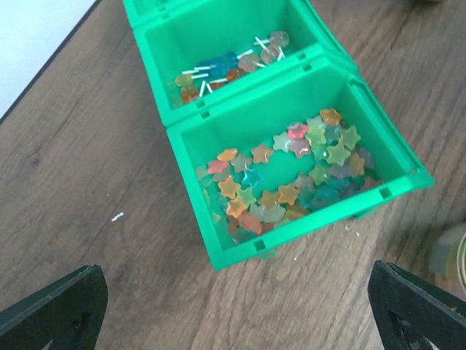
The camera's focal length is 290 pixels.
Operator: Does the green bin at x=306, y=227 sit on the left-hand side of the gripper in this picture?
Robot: nope
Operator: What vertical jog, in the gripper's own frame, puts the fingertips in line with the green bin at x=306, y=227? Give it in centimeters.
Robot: down: 3.7
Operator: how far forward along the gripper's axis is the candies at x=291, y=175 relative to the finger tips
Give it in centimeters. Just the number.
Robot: 18.2
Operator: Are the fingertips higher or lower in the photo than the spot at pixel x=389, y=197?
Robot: lower
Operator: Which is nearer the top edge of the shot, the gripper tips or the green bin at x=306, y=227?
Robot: the green bin at x=306, y=227
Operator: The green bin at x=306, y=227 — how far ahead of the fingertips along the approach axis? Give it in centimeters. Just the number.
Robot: 8.5
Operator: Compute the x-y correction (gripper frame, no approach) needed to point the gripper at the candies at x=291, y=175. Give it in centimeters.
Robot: right: 5.3, down: 4.4
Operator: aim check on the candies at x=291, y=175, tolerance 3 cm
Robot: nope
